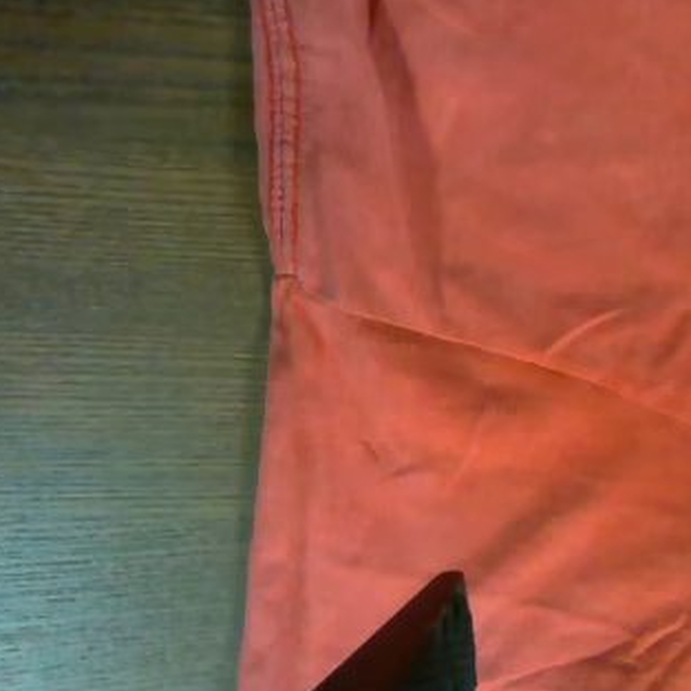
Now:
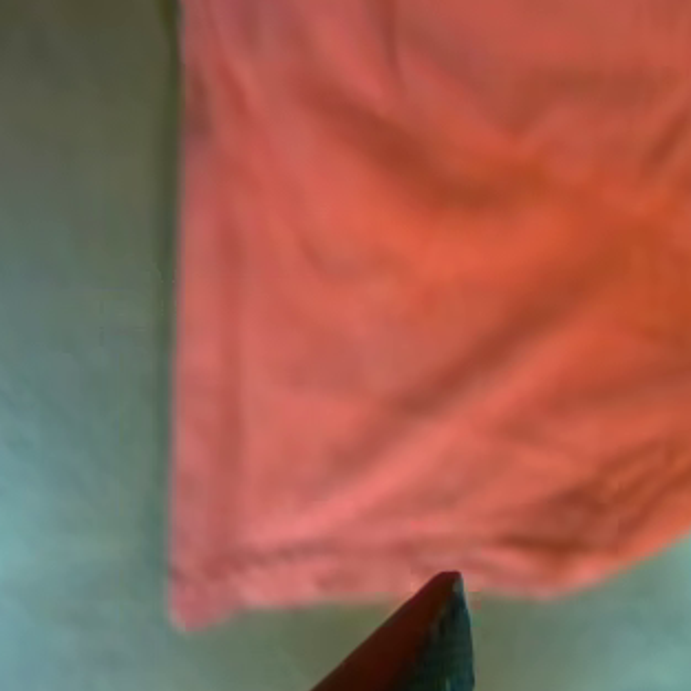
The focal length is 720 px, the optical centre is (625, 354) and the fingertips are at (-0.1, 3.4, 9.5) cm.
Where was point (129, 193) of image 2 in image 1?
[223, 416]
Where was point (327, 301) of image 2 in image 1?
[383, 494]
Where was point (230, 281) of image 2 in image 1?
[301, 481]
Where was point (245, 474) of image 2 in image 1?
[306, 648]
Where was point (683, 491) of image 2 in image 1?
out of view
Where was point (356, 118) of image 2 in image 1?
[408, 342]
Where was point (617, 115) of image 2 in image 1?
[628, 326]
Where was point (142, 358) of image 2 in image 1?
[228, 561]
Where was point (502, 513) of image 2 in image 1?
[537, 678]
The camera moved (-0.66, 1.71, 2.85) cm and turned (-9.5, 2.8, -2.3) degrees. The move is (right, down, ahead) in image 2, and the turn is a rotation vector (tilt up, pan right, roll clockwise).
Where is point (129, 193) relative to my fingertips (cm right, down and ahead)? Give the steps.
Match in image 1: (223, 416)
Lens distortion: small
Without the rotation = (223, 416) rotated by (9.5, -2.8, 2.3) degrees = (175, 279)
Shift in y = 279 - 193 = 86 px
Pixels from centre = 279 - 354 = -75 px
Depth = (focal length * move down - pixels from centre * move ahead) / shift = (720 * 1.71 - (-75) * 2.85) / 86 = (1231.2 - (-213.75)) / 86 = 1444.95 / 86 = 16.8 cm
Right of the camera ~ -11.8 cm
Down from the camera ~ -3.8 cm
Offset = (right, down, depth) - fingertips = (-11.8, -3.8, 16.8) - (-0.1, 3.4, 9.5) = (-11.7, -7.2, 7.3) cm
Would the fingertips close on that exact spot? no
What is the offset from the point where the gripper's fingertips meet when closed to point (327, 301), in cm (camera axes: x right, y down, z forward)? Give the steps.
Match in image 1: (383, 494)
Lens distortion: small
Without the rotation = (383, 494) rotated by (9.5, -2.8, 2.3) degrees = (345, 364)
Shift in y = 364 - 301 = 63 px
Pixels from centre = 364 - 354 = 10 px
Depth = (focal length * move down - pixels from centre * move ahead) / shift = (720 * 1.71 - 10 * 2.85) / 63 = (1231.2 - 28.5) / 63 = 1202.7 / 63 = 19.1 cm
Right of the camera = (x - centre x) * depth / focal length = (327 - 625) * 19.1 / 720 = -7.9 cm
Down from the camera = (y - centre y) * depth / focal length = (301 - 354) * 19.1 / 720 = -1.4 cm
Offset = (right, down, depth) - fingertips = (-7.9, -1.4, 19.1) - (-0.1, 3.4, 9.5) = (-7.8, -4.8, 9.6) cm
Would the fingertips close on that exact spot? no
